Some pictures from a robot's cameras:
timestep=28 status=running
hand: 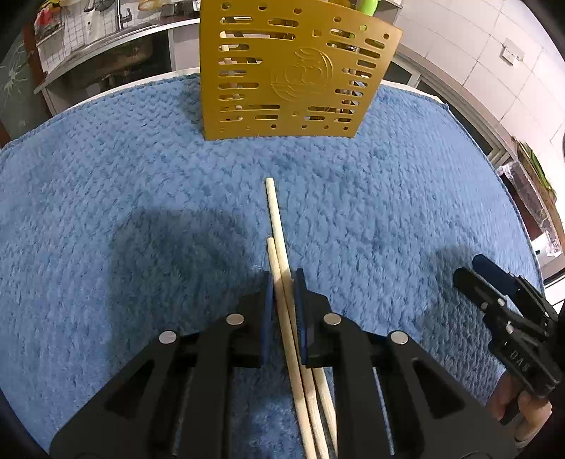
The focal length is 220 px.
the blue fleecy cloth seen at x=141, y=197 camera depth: 138 millimeters
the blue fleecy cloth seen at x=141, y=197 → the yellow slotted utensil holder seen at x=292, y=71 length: 147 millimeters
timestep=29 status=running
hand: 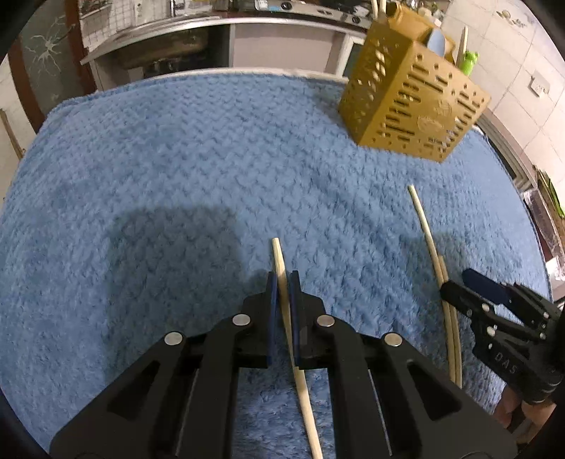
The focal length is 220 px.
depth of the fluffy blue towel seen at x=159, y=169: 158 millimeters
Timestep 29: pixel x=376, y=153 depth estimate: 212 millimeters
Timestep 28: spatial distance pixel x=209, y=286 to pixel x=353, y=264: 95 millimeters
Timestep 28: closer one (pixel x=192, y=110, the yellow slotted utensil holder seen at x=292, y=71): the yellow slotted utensil holder seen at x=292, y=71
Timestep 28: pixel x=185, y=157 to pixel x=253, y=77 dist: 83 millimeters
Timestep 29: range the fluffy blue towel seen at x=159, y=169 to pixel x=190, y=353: 150 millimeters
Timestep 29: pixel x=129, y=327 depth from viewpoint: 101 millimeters
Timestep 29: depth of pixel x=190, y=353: 64 millimeters
